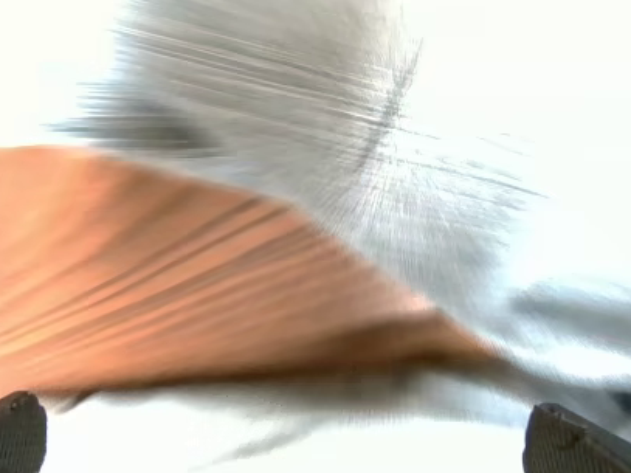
Could you check if pixel (70,6) is closer to the camera than 40 cm? Answer yes or no.
yes
Camera distance of pixel (326,400)? Give it in centimeters.
about 22.3 cm
the depth at pixel (3,408)? Give it in centimeters.
about 8.0 cm
